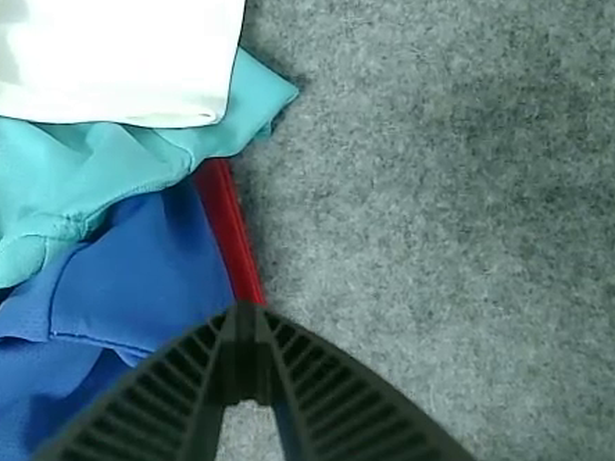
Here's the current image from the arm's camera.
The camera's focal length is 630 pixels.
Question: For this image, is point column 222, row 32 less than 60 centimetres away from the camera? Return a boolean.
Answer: true

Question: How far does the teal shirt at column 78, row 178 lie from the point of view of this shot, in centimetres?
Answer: about 21.3 centimetres

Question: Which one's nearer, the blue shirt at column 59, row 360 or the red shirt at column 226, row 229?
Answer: the blue shirt

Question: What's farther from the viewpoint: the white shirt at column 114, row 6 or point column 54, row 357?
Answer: the white shirt at column 114, row 6

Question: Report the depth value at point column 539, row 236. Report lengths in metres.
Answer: about 0.256 metres

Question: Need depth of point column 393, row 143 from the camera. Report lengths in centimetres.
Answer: about 26.1 centimetres

